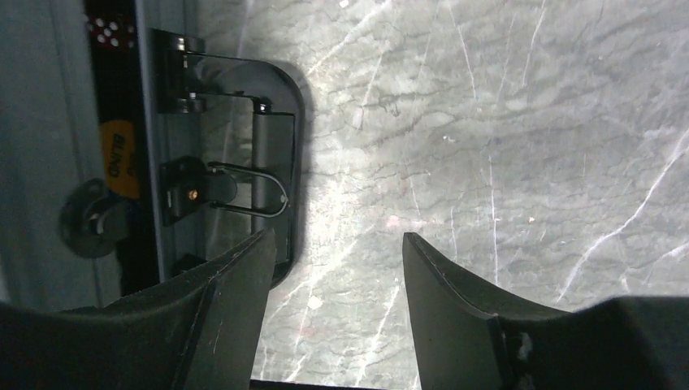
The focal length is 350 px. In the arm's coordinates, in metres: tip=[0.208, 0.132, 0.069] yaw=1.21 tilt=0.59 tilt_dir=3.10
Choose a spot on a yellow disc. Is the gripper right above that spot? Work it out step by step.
Yellow disc: at (115, 129)
Spot straight below the gripper: (364, 193)
Error right in the picture ≈ -0.145 m
Error up in the picture ≈ 0.037 m
Picture right, in the arm's axes = (cos(yaw), sin(yaw)) = (cos(1.21), sin(1.21)) = (0.353, 0.936)
Picture up, in the arm's axes = (-sin(yaw), cos(yaw)) = (-0.936, 0.353)
Move = error right × picture right + error up × picture up = -0.145 × (0.353, 0.936) + 0.037 × (-0.936, 0.353) = (-0.086, -0.123) m
Goal = tip + move = (0.208, 0.132) + (-0.086, -0.123) = (0.122, 0.009) m
Length of the move = √((-0.086)² + (-0.123)²) = 0.150 m
Lined up (within 0.02 m)? 0.150 ≥ 0.02, so no
